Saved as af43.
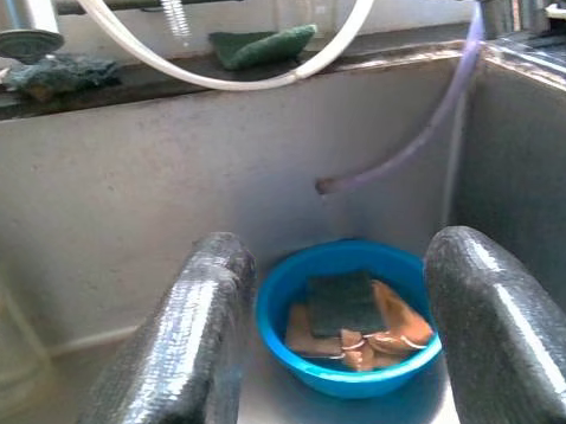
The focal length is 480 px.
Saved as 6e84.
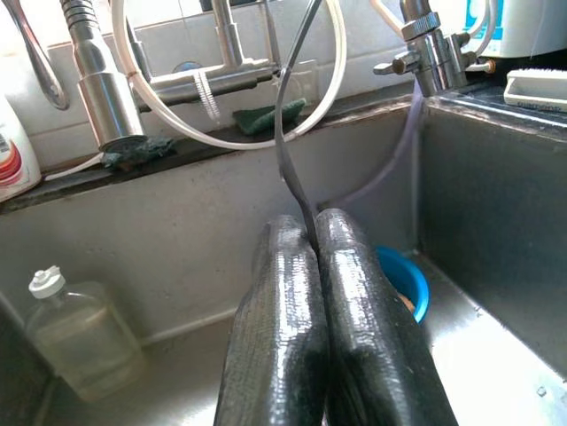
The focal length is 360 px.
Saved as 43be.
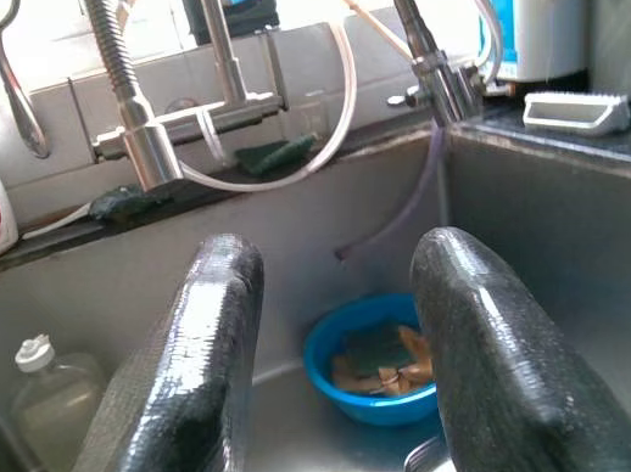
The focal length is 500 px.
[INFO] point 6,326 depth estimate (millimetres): 426
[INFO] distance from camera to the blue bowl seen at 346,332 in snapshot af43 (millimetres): 380
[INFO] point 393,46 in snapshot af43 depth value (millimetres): 391
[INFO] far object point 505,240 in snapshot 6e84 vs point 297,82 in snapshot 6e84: point 297,82 in snapshot 6e84
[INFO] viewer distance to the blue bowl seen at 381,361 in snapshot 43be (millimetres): 482
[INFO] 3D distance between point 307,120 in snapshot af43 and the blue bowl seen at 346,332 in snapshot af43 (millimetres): 175
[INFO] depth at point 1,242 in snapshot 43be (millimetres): 419
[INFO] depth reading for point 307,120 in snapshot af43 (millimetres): 385
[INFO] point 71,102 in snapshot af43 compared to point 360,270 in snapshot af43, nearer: point 71,102 in snapshot af43
